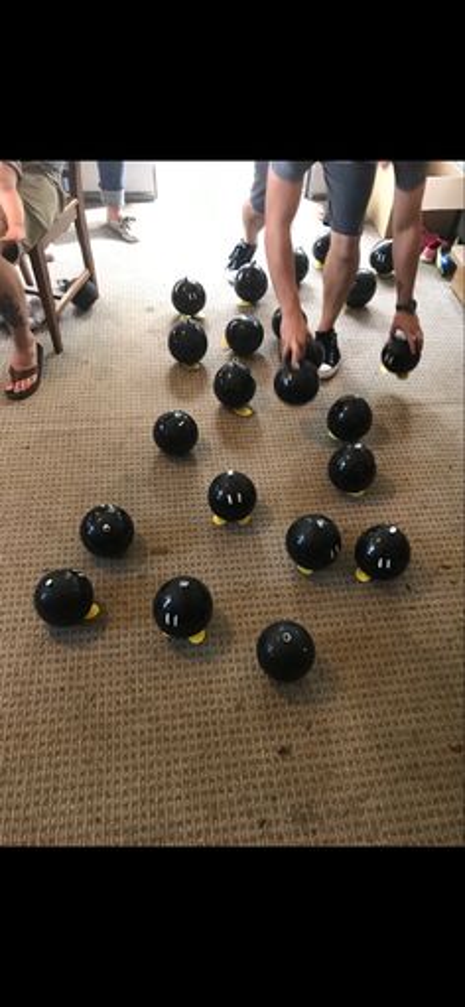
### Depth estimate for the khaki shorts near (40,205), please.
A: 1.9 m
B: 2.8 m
B

